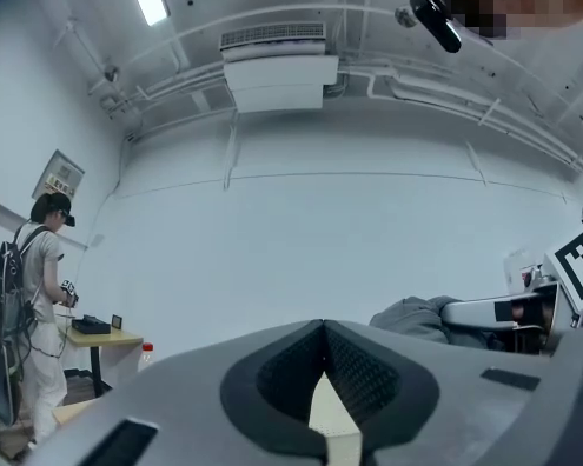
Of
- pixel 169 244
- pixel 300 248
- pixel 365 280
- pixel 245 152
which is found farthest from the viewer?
pixel 245 152

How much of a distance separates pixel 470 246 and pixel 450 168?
865 millimetres

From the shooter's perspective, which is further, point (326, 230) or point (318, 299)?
point (326, 230)

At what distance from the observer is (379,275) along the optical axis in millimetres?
1126

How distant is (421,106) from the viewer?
66.44 inches

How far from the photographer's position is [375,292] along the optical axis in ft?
3.584

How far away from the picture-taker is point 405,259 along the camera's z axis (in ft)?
3.717

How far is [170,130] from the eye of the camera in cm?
201.9

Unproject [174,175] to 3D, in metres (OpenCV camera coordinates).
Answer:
(-1.260, -0.598, 1.744)

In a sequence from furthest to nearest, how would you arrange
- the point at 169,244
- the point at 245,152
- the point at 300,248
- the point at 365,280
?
the point at 245,152 > the point at 169,244 > the point at 300,248 > the point at 365,280

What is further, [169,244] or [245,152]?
[245,152]

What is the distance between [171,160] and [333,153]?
5.977 ft

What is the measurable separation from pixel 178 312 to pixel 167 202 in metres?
1.031

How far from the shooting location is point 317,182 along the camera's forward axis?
1.459 meters

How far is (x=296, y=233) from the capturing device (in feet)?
4.348

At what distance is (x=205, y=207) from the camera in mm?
1532

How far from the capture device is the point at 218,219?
1.469m

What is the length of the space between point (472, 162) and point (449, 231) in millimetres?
1128

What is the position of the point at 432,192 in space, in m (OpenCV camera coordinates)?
(1.268, -0.379, 1.282)

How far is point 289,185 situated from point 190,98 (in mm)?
1809

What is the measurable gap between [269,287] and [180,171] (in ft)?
5.096

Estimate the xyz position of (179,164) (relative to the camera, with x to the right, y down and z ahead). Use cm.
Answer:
(-125.5, -74.7, 179.5)

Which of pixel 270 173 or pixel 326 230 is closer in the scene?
pixel 326 230
